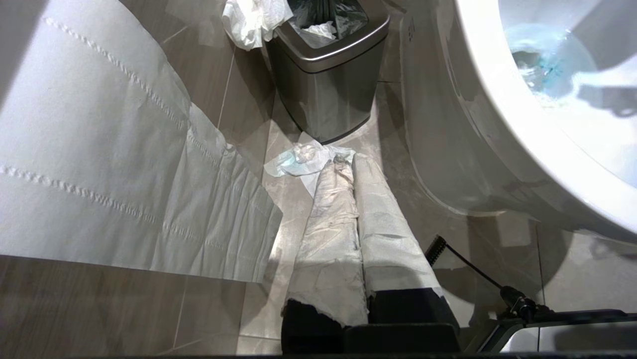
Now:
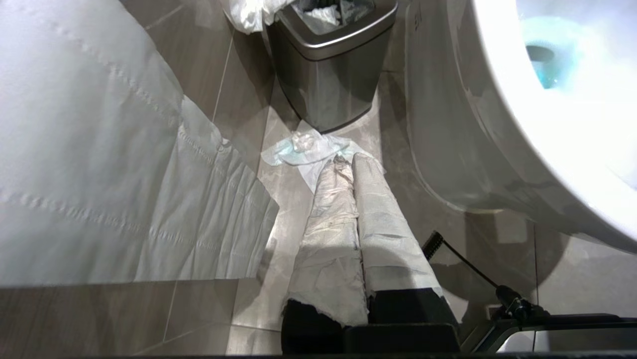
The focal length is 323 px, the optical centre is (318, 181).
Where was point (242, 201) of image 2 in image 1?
[247, 205]
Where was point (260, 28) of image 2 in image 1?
[259, 44]
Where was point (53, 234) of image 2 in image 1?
[83, 217]
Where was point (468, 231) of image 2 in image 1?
[471, 235]
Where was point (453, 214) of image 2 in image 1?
[454, 218]
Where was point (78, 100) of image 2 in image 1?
[104, 102]
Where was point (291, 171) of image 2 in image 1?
[294, 182]
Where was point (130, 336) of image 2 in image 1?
[142, 341]
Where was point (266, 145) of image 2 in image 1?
[269, 157]
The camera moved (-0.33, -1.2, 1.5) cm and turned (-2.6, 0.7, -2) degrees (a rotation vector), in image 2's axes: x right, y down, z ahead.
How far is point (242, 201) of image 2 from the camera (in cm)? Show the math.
In image 1: (247, 205)
Lens distortion: small
With the camera's turn undone = (247, 205) rotated by (2.6, -0.7, 2) degrees = (242, 188)
Parallax in y = 188 - 201 = -13 px
Pixels from centre = 188 - 181 = 7 px
Depth = (focal length · move down - pixels from centre · move ahead) / parallax = (323 · (-1.2) - 7 · 1.5) / (-13) = (-387.6 - 10.5) / (-13) = -398.1 / (-13) = 30.6 cm
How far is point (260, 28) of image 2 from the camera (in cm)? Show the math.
In image 1: (259, 44)
Lens distortion: small
With the camera's turn undone = (259, 44) rotated by (2.6, -0.7, 2) degrees = (259, 24)
Parallax in y = 24 - 28 = -4 px, too small to triangulate
Depth by eye ≈ 51.1 cm
